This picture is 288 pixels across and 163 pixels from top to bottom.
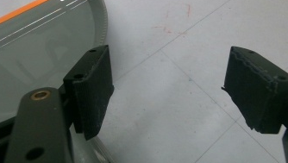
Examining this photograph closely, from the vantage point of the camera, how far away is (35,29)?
203mm

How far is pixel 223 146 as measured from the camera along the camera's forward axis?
5.41 inches

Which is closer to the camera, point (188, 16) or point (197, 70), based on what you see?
point (197, 70)

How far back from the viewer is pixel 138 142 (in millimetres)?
145

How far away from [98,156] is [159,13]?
152 mm

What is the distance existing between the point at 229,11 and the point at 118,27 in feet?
0.399

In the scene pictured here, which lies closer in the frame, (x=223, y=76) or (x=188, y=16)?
(x=223, y=76)

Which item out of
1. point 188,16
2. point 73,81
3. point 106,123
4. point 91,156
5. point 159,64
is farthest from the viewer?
point 188,16

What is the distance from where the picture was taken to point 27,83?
17.7cm

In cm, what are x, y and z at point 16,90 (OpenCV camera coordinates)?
(-11.3, 0.8, 17.5)

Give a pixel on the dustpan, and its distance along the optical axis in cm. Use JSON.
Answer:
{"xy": [30, 41], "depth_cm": 19.7}

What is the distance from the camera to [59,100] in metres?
0.075

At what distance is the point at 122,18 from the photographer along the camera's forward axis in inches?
8.03

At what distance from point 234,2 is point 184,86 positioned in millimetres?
121

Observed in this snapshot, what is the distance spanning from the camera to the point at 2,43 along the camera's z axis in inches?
7.81

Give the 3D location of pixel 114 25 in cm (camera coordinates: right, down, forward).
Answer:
(-3.0, -6.0, 20.0)

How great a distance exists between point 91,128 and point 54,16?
0.170 m

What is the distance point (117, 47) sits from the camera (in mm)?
187
